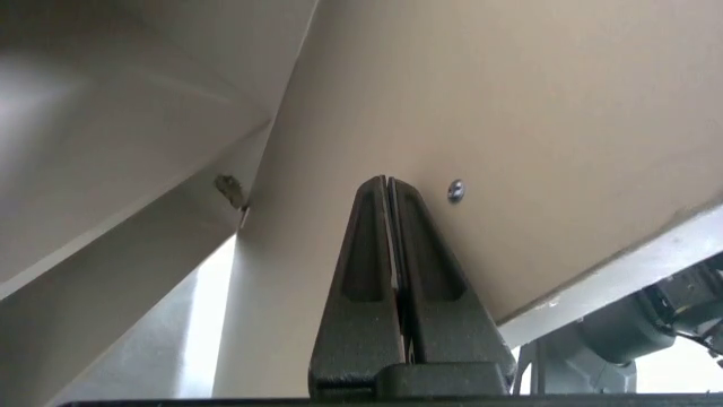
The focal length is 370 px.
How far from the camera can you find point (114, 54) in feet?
1.293

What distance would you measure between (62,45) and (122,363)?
1.451 ft

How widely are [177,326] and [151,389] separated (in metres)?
0.099

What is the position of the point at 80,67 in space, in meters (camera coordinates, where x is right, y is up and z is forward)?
(-0.279, 0.141, 0.366)

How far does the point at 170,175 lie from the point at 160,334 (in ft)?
1.227

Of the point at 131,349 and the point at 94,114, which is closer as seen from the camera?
the point at 94,114

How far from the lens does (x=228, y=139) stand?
410 millimetres

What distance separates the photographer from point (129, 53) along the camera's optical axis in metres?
0.404

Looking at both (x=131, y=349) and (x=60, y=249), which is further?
(x=131, y=349)

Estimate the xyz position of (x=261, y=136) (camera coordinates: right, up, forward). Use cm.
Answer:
(-13.0, 9.6, 49.0)

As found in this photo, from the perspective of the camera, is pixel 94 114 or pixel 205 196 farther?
pixel 205 196

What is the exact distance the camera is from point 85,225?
0.284 metres

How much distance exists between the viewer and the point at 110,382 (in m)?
0.539

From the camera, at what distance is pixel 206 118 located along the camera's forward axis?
0.412 m

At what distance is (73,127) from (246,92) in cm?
18.9

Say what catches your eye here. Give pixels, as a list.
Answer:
- small metal screw [456,192]

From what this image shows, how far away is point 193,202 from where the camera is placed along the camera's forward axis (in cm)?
60.6

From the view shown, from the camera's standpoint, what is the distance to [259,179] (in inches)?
19.67
